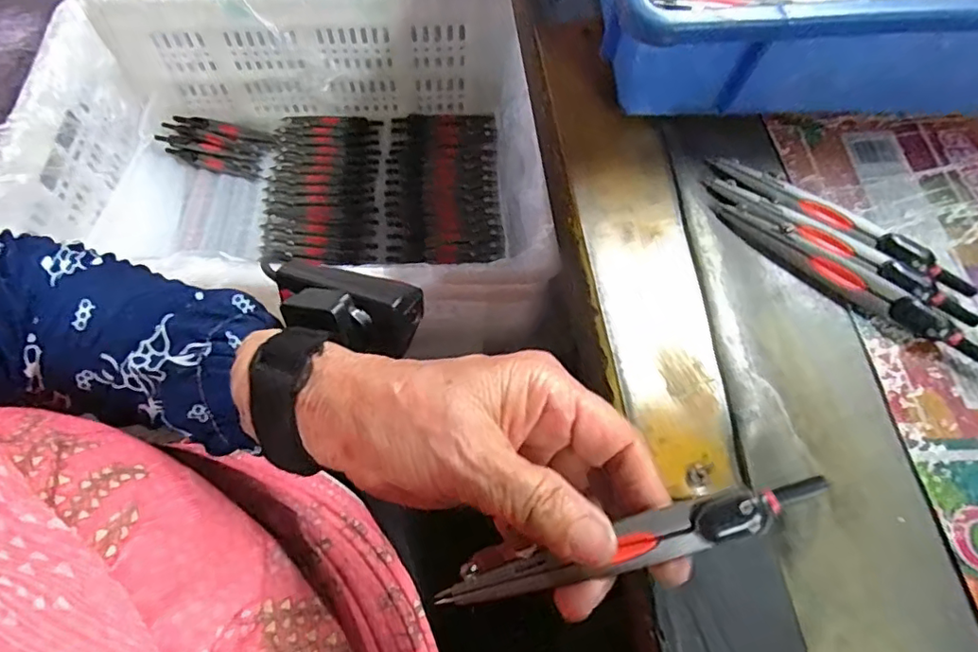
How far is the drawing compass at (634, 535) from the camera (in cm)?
18.3
